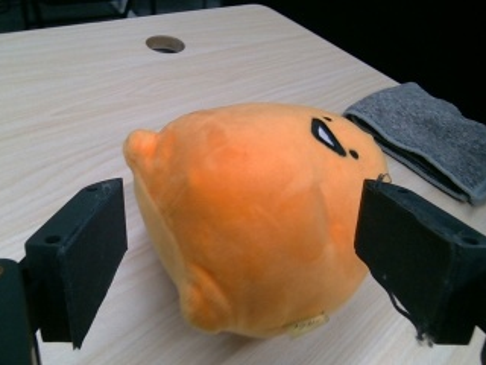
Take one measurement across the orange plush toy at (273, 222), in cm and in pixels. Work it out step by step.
Real size ≈ 11.5 cm
Opposite edges: (240, 105), (304, 332)
Size in the image = √((304 − 240)² + (332 − 105)²) = 236 px
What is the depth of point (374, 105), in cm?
35.5
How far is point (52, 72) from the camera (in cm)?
34.1
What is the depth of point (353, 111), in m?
0.344
